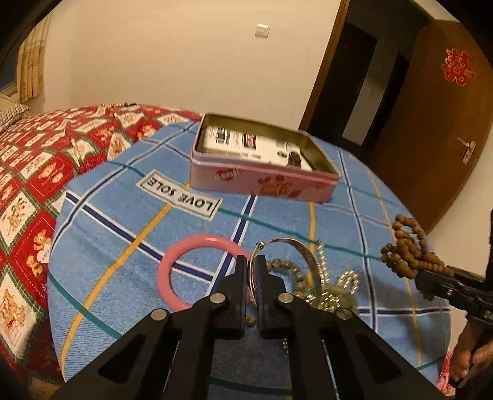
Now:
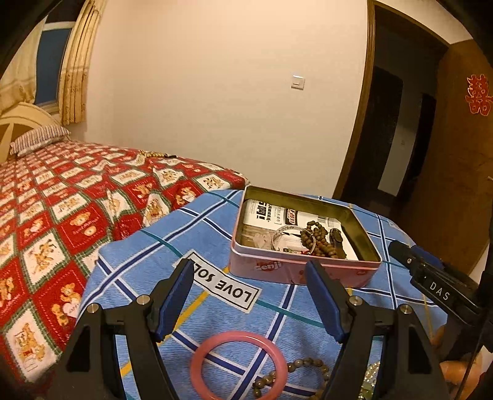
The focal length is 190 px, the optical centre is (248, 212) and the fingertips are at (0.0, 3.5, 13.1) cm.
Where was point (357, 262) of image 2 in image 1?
[315, 174]
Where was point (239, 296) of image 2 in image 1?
[201, 206]
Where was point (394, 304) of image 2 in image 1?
[358, 222]
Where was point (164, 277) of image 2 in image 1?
[128, 195]
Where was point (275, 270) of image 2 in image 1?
[234, 179]
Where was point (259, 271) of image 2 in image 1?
[219, 181]
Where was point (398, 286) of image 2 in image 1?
[360, 207]
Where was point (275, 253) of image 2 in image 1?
[233, 161]
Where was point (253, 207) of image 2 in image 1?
[212, 133]
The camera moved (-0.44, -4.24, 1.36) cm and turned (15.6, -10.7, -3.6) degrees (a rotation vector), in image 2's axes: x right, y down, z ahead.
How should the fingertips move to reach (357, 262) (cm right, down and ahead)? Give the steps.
Match in image 1: (315, 174)
Lens distortion: too large to triangulate
Depth by eye ~ 19.3 cm
Right of the camera ~ 13.0 cm
Down from the camera ~ 6.0 cm
Offset = (right, down, depth) - fingertips = (13.0, 6.0, 19.3) - (0.0, 3.5, 13.1) = (13.0, 2.5, 6.2) cm
Between the fingers? no
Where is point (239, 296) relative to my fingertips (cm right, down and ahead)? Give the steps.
Match in image 1: (201, 206)
Lens distortion: too large to triangulate
Depth by eye ~ 18.4 cm
Right of the camera ~ -0.9 cm
Down from the camera ~ 8.8 cm
Offset = (right, down, depth) - fingertips = (-0.9, 8.8, 18.4) - (0.0, 3.5, 13.1) = (-0.9, 5.3, 5.3) cm
Between the fingers? no
